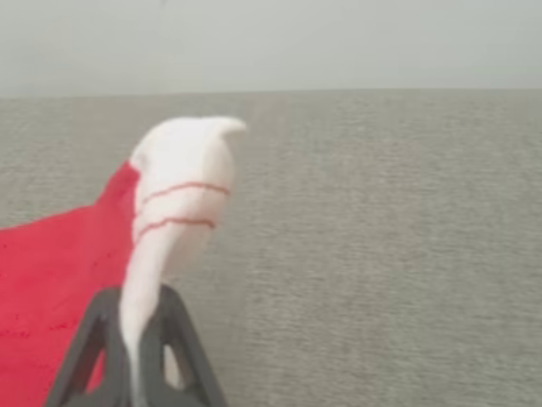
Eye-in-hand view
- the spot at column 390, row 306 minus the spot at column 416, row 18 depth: -0.265 metres
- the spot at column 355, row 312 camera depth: 0.196 metres
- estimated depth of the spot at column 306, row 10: 0.464 metres
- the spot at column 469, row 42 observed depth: 0.468 metres
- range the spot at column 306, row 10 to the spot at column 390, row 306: 0.309 metres
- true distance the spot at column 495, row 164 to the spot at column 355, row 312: 0.102 metres
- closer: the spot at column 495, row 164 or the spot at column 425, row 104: The spot at column 495, row 164
